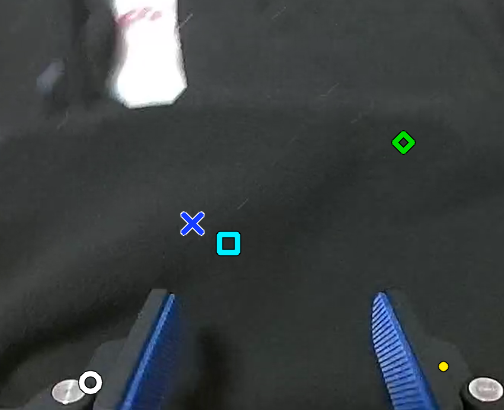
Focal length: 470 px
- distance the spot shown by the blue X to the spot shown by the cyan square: 0.014 metres.
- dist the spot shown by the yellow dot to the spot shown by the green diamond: 0.112 metres.
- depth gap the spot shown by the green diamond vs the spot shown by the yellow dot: 0.093 metres.
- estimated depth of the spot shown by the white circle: 0.085 metres.
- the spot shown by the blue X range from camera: 0.164 metres.
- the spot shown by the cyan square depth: 0.165 metres.
